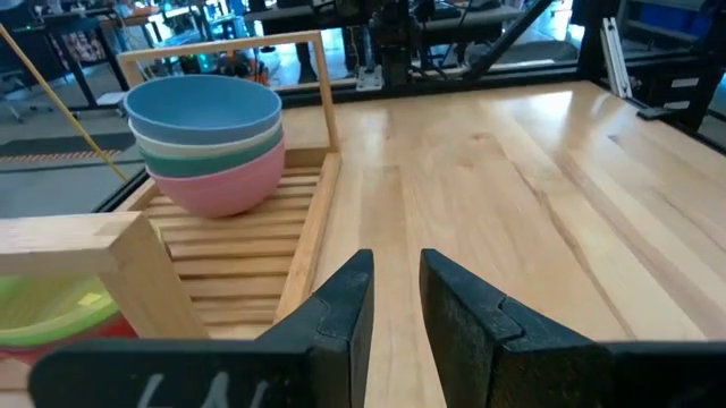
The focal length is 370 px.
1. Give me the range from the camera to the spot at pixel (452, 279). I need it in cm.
8.4 centimetres
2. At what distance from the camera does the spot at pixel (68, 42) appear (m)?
3.525 metres
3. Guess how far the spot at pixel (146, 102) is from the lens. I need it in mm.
384 millimetres
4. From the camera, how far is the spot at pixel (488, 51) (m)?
0.705 metres
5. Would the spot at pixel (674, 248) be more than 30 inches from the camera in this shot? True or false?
false
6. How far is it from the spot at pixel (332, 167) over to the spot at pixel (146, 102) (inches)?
8.5 inches
